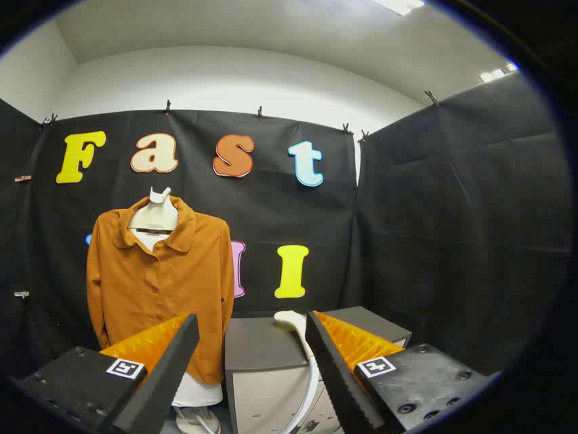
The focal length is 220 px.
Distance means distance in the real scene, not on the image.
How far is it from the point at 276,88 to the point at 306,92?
0.696 ft

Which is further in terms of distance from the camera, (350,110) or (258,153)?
(350,110)

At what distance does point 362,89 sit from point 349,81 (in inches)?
5.21

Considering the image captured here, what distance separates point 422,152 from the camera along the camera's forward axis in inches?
33.16

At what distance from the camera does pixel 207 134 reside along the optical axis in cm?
99.1

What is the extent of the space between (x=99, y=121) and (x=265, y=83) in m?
1.042

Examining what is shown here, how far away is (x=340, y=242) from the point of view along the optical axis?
1202 mm

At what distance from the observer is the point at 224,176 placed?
1.009 meters

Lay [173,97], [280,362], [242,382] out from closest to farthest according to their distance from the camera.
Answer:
[242,382] → [280,362] → [173,97]

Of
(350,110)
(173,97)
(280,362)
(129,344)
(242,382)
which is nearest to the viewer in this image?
(129,344)

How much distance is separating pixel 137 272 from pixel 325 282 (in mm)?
942

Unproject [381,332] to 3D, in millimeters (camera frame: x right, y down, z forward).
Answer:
(301, 397, 554)

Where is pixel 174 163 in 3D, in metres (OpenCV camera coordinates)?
(-0.531, -0.300, 0.921)

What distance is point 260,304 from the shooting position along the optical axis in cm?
101.8

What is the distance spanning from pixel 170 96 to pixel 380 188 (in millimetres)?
1291

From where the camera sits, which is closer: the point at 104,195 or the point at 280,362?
the point at 280,362

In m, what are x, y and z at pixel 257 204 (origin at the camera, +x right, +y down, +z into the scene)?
(-0.149, -0.070, 1.061)

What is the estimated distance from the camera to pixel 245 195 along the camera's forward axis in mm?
1044

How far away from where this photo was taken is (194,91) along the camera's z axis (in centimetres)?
100.8

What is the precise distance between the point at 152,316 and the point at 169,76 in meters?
1.468

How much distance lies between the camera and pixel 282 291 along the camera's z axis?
1064mm

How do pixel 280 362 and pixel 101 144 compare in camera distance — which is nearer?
pixel 280 362

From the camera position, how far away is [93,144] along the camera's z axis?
0.746 metres
